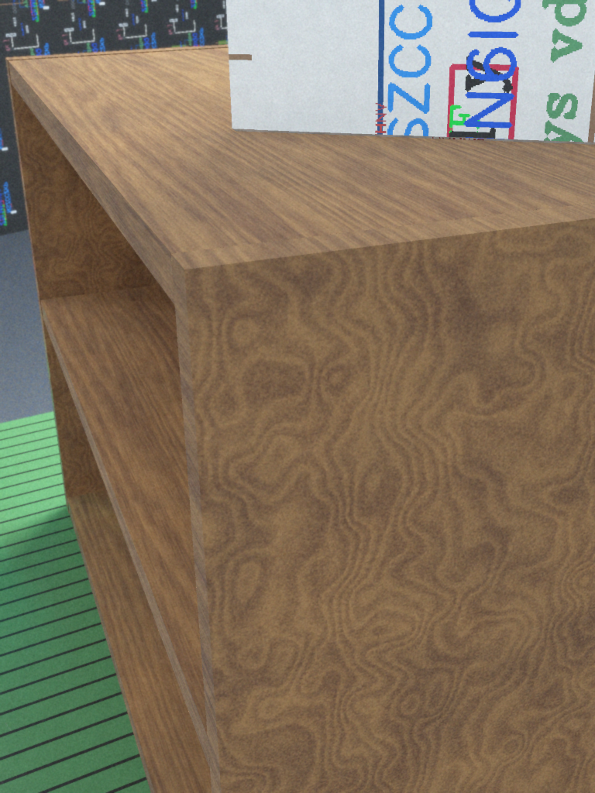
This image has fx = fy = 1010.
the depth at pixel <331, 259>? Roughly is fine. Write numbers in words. twenty-one centimetres
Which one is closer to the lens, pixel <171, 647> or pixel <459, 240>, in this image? pixel <459, 240>
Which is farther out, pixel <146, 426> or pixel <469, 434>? pixel <146, 426>
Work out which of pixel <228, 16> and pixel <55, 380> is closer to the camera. pixel <228, 16>
